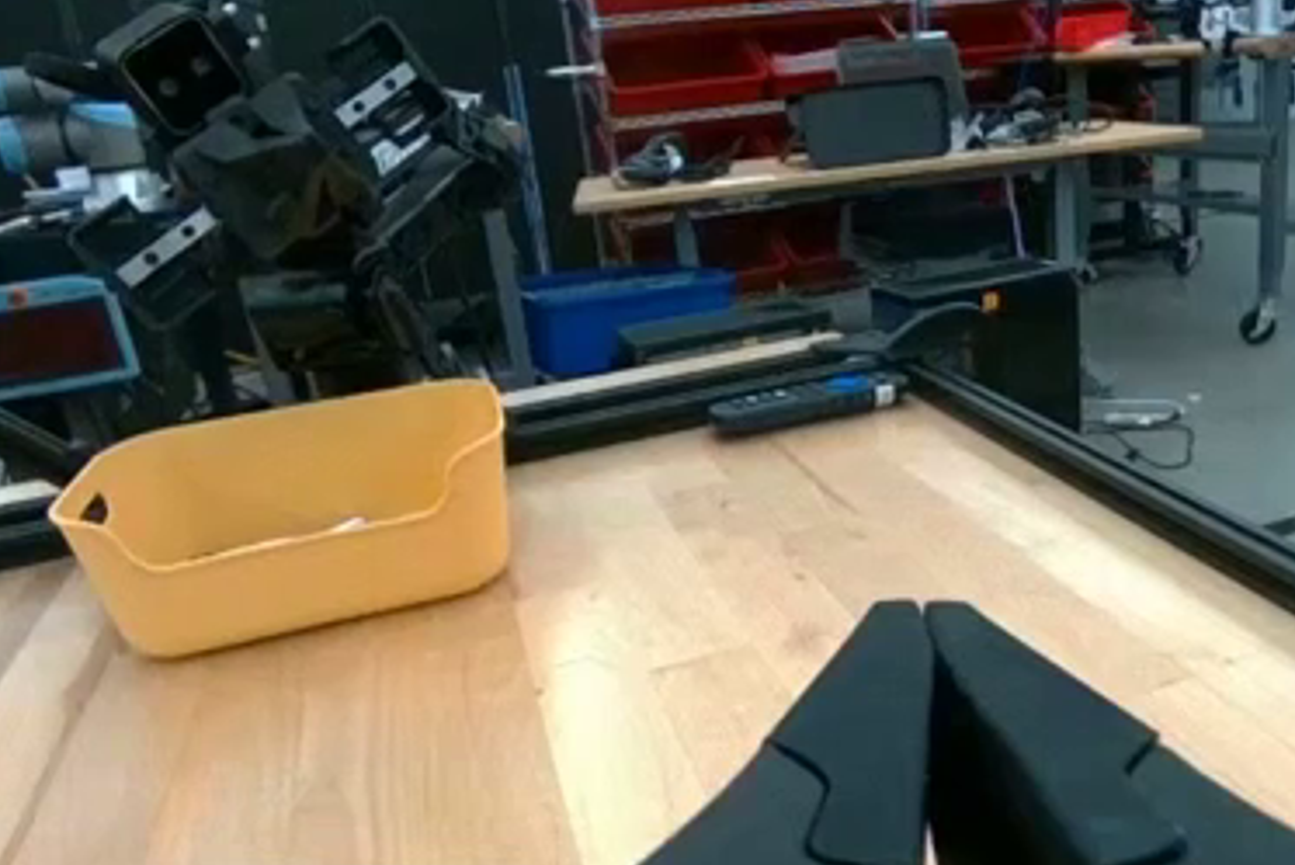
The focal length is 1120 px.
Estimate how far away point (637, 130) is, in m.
3.351
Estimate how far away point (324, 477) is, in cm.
63.7
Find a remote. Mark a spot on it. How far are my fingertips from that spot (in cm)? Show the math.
Where the fingertips would meet: pixel (926, 639), depth ≈ 10.9 cm
Remote: pixel (848, 394), depth ≈ 75.8 cm
Ahead = object depth - fingertip depth = 75.8 - 10.9 = 64.9 cm
Right of the fingertips ≈ 1.1 cm
Down from the fingertips ≈ -5.5 cm
Total distance = √(ahead² + right² + down²) = √(64.9² + 1.1² + (-5.5)²) = 65.1 cm
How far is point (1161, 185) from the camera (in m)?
4.769
